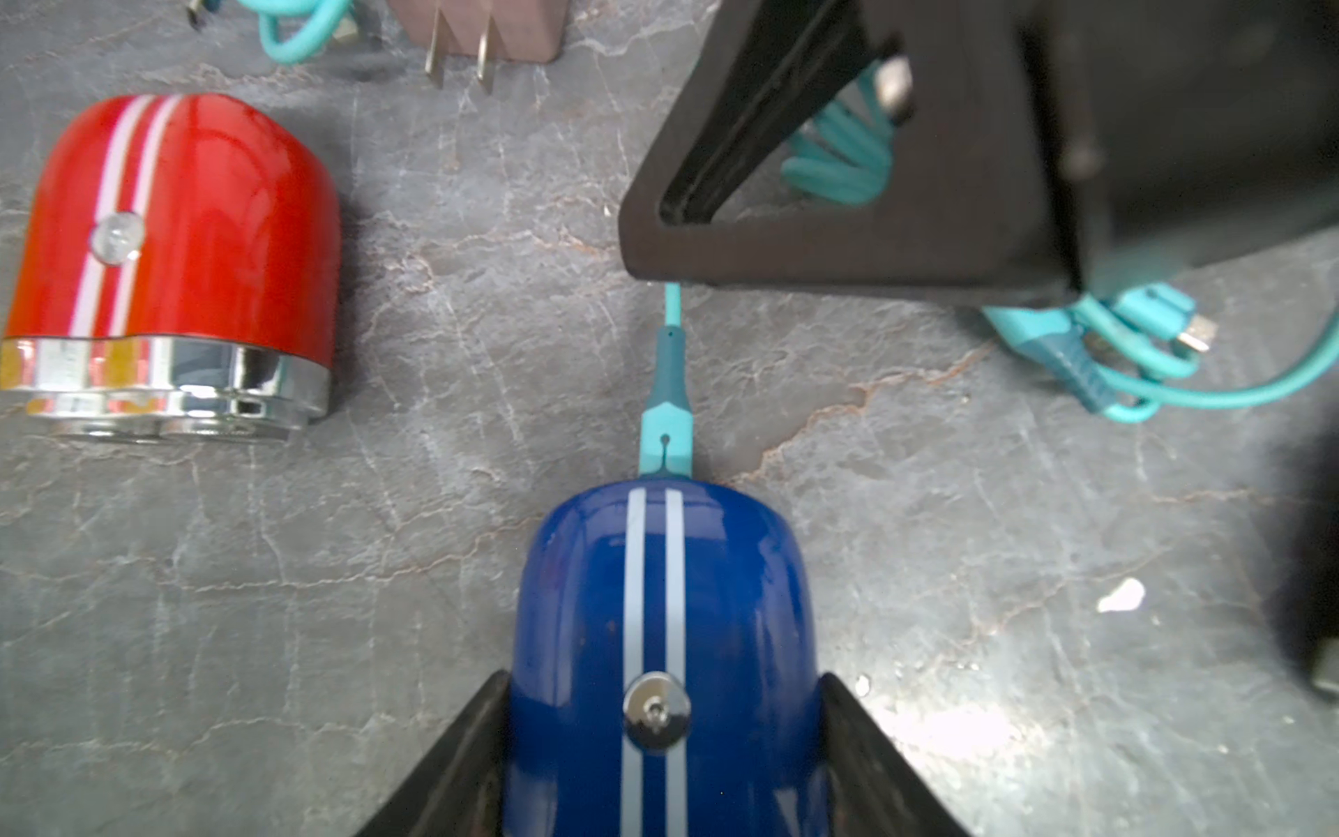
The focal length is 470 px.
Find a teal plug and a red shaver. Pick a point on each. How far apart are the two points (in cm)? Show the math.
Teal plug: pixel (664, 434), depth ≈ 9.9 cm
Red shaver: pixel (172, 245), depth ≈ 9.0 cm
Gap across the image ≈ 10.1 cm
Depth gap = 9.9 − 9.0 = 0.9 cm
Distance = √(gap across the image² + depth gap²) = √(10.1² + 0.9²) = 10.1 cm
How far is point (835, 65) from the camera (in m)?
0.084
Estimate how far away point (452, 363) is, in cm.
12.0
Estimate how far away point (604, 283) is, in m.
0.121
